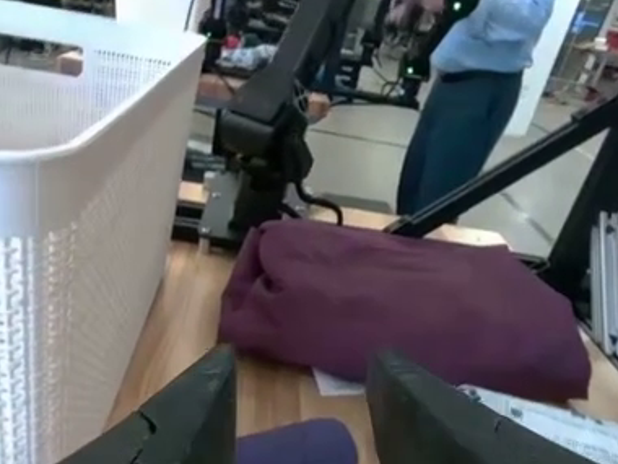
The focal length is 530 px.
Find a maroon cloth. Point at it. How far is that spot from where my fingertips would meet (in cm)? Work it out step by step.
Where the fingertips would meet: pixel (312, 375), depth ≈ 11.0 cm
Maroon cloth: pixel (342, 293), depth ≈ 43.4 cm
Ahead = object depth - fingertip depth = 43.4 - 11.0 = 32.4 cm
Right of the fingertips ≈ 5.4 cm
Down from the fingertips ≈ -1.0 cm
Straight-line distance = √(ahead² + right² + down²) = √(32.4² + 5.4² + (-1.0)²) = 32.9 cm
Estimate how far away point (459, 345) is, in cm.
41.7
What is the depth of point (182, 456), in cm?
6.2
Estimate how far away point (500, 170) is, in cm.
56.4
